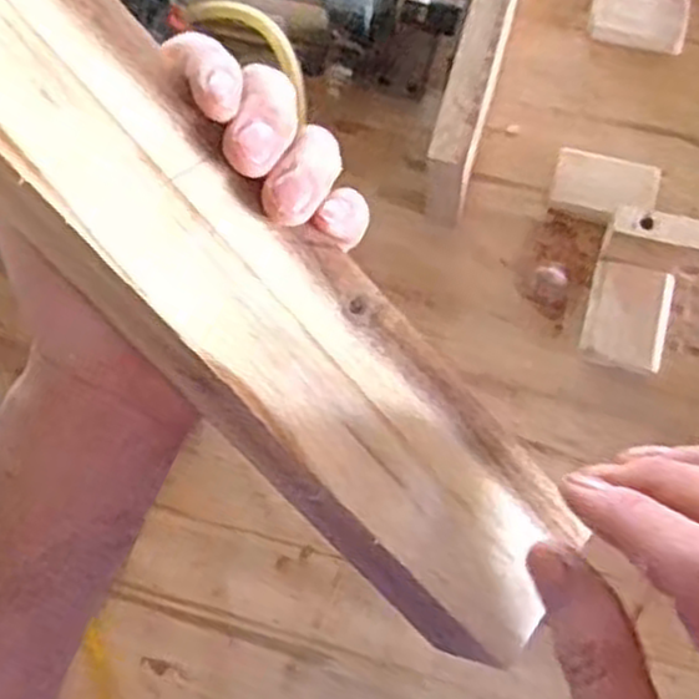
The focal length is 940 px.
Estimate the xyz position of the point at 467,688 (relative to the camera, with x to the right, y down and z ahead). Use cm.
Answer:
(6.7, 19.2, 53.9)

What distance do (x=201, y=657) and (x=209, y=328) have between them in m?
0.33

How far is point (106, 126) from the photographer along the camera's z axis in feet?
0.92

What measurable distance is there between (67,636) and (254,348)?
13.0 cm

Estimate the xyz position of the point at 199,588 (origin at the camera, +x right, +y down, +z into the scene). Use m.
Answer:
(-0.088, 0.141, 0.565)

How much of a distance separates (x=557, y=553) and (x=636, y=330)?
0.37 metres

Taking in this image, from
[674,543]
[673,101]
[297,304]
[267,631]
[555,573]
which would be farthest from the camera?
[673,101]

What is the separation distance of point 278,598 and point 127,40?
0.37 m

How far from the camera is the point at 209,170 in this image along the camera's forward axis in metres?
0.29

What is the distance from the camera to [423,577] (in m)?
0.31

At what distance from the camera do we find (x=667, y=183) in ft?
2.18

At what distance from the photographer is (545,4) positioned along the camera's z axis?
2.301ft

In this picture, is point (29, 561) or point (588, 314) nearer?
point (29, 561)

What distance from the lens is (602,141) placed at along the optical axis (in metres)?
0.68

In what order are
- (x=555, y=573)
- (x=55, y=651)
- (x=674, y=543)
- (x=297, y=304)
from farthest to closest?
(x=55, y=651) > (x=297, y=304) > (x=555, y=573) > (x=674, y=543)

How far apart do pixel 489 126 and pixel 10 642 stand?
0.49 meters

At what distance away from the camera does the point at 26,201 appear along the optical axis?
0.27 meters

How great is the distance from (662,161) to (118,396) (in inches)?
19.04

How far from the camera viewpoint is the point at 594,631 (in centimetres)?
25.3

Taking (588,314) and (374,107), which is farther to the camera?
(374,107)

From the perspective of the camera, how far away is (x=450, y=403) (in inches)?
12.68

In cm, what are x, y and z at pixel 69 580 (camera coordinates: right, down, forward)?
(-9.7, 7.9, 32.9)
